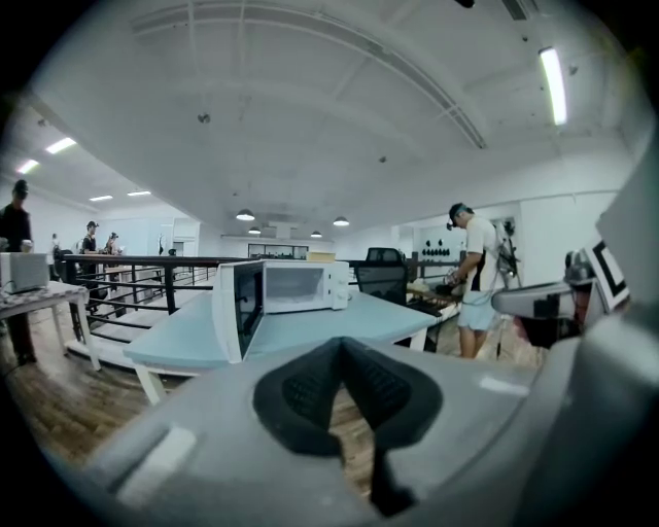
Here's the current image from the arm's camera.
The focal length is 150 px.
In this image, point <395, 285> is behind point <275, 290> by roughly 73.9 centimeters.
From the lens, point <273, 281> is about 78.2 centimeters away.
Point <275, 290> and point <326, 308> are 30.3 centimeters apart.
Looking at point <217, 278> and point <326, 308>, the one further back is point <326, 308>.
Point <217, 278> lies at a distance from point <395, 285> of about 152.8 centimeters.
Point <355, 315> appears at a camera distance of 79.2 centimeters.
